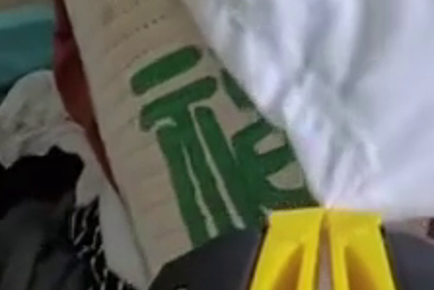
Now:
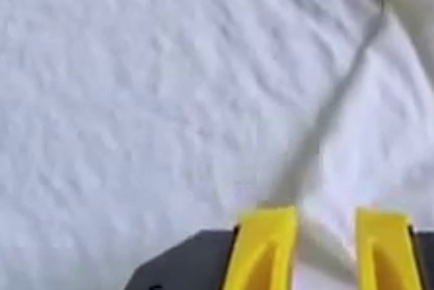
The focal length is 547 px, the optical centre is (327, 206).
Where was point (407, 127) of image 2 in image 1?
out of view
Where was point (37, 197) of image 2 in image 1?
out of view
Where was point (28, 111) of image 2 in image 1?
out of view
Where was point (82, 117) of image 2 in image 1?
out of view
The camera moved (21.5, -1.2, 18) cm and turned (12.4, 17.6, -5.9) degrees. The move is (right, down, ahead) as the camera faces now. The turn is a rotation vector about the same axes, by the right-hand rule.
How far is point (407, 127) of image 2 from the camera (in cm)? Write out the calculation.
In image 1: out of view, so can't triangulate
Depth by eye: about 26.6 cm
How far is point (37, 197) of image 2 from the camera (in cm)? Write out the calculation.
In image 1: out of view, so can't triangulate
Depth by eye: about 17.1 cm
